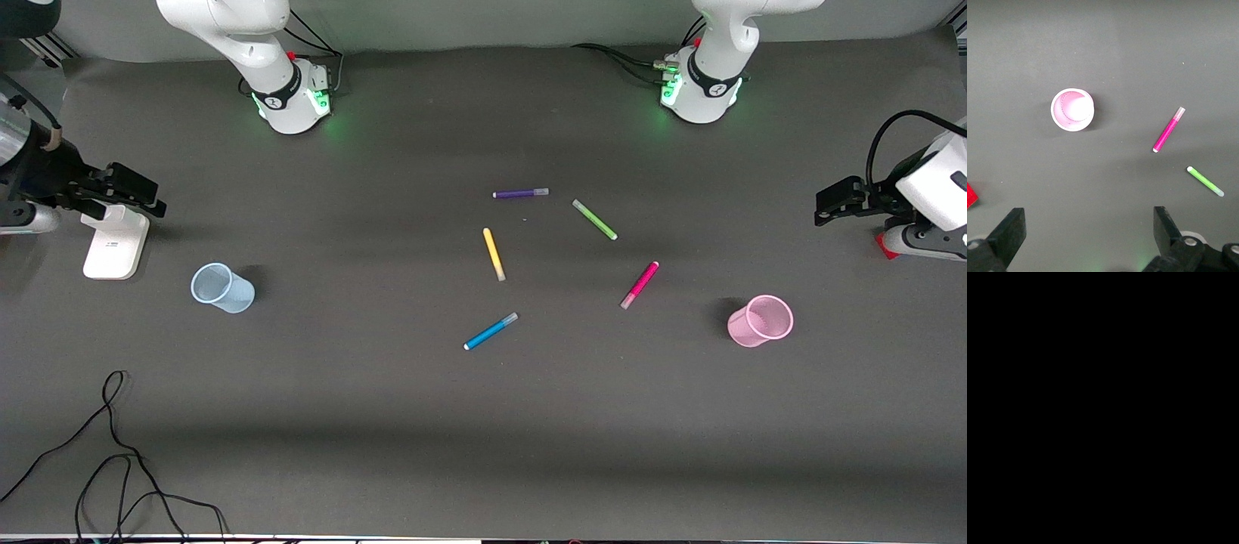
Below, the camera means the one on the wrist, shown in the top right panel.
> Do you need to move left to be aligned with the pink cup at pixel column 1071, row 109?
yep
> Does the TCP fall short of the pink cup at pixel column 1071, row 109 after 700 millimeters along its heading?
nope
